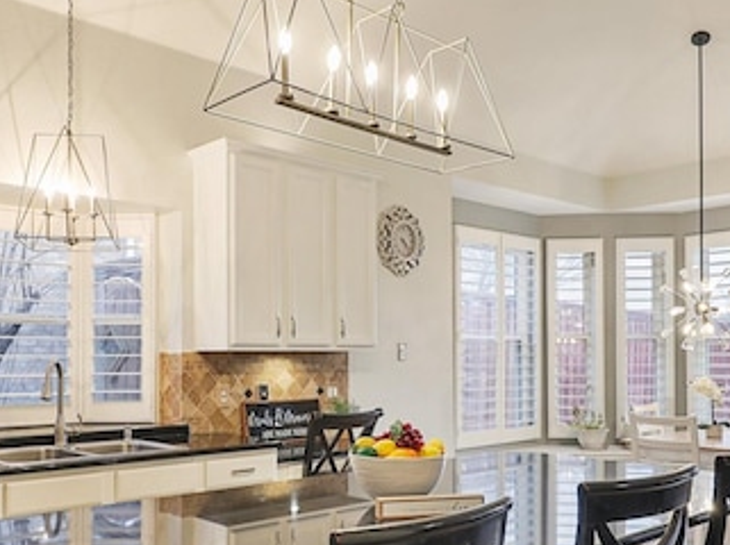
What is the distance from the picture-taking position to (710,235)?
7.27 meters

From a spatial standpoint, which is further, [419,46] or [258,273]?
[419,46]

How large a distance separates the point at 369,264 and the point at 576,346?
3.18 metres

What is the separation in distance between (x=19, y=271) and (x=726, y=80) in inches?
190

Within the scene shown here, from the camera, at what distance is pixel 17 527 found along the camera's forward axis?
191 centimetres

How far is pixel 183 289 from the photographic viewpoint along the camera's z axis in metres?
4.35

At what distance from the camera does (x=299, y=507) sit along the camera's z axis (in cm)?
221

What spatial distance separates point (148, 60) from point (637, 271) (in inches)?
195

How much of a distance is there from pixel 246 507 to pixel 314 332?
2414 mm

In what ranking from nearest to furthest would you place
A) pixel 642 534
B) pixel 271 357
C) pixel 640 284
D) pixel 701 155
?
pixel 642 534, pixel 271 357, pixel 701 155, pixel 640 284

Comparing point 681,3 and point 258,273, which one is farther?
point 681,3

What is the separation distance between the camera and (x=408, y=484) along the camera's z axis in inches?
90.7

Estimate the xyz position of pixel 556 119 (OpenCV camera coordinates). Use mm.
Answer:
(1408, -1121, 6249)

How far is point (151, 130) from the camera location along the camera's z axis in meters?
4.27

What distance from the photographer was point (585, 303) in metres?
7.48

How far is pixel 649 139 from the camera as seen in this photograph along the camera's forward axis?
265 inches

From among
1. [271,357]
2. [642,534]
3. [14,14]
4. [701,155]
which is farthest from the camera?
[701,155]

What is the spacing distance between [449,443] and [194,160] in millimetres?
2880

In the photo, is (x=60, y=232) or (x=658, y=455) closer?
(x=60, y=232)

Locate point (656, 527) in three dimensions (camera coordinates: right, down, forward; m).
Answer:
(0.80, 0.72, 2.22)

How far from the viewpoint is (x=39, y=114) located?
383cm

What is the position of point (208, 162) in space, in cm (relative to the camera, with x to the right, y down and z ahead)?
(-86, -59, 433)

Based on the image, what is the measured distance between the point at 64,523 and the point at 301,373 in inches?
116
